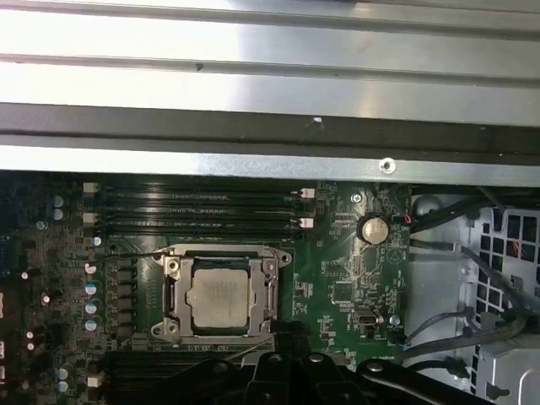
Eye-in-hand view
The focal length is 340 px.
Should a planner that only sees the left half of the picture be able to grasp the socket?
Yes
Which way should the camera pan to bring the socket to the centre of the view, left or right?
Left
